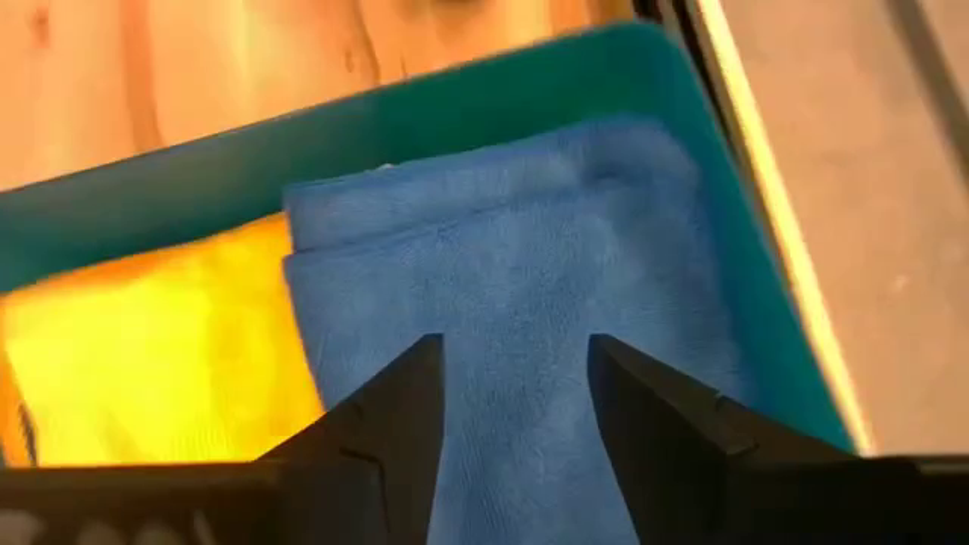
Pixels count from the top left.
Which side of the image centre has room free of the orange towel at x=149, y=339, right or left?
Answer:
right
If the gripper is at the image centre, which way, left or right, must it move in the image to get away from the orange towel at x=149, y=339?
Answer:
right
